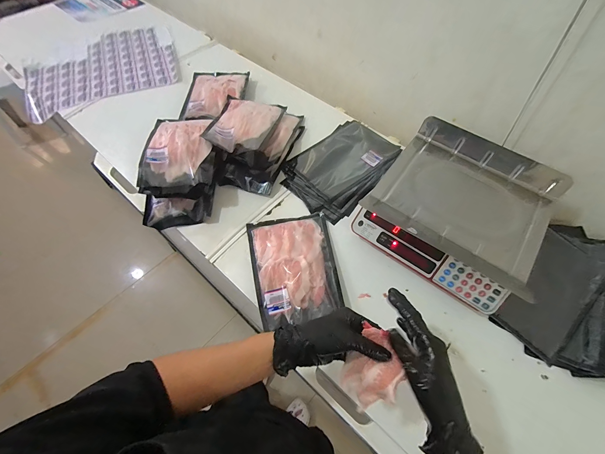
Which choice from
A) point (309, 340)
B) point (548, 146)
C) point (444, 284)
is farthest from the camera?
point (548, 146)

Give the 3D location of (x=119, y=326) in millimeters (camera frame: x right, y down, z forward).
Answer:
(-1047, 572, 1569)

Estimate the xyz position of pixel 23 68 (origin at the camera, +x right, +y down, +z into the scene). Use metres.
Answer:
(-1.034, -0.588, 1.015)

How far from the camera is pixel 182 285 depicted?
1.695 meters

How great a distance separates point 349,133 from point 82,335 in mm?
1719

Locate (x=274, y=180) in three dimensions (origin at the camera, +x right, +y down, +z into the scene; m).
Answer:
(-0.076, -0.127, 0.750)

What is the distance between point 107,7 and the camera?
124.5 cm

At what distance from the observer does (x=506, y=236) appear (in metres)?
0.573

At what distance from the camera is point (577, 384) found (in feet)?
1.733

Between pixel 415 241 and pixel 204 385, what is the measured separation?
49.2 cm

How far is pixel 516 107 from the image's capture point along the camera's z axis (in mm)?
638

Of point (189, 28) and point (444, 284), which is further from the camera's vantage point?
point (189, 28)

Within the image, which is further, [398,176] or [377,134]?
[377,134]

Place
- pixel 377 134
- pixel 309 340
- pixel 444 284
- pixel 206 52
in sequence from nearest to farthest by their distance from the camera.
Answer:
pixel 309 340 → pixel 444 284 → pixel 377 134 → pixel 206 52

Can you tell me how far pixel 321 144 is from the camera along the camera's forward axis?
2.816 ft

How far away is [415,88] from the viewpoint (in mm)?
798

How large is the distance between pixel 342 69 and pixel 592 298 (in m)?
0.913

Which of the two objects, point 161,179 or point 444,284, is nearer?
point 444,284

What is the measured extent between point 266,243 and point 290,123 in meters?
0.408

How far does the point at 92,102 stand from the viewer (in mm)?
949

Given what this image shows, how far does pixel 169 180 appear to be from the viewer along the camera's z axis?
679 millimetres

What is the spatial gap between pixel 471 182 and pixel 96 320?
187.9 centimetres

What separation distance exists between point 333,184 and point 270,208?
188 mm
